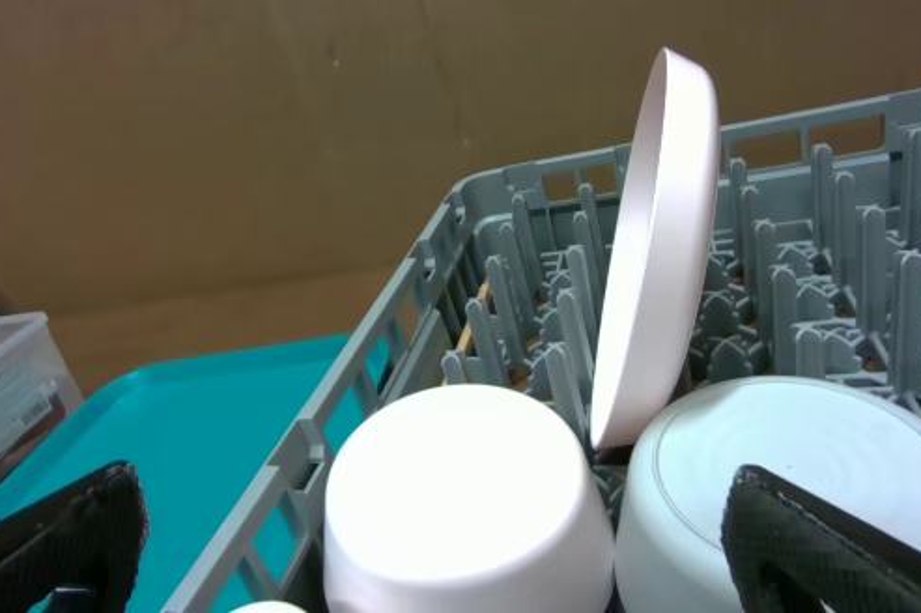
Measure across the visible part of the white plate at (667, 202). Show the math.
True size ≈ 14.6 cm
Edge pixels: (627, 443), (692, 62)
Size in pixels = √((692 − 627)² + (443 − 62)²) = 387 px
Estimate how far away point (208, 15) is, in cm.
59.1
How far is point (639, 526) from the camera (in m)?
0.19
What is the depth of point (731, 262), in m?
0.45
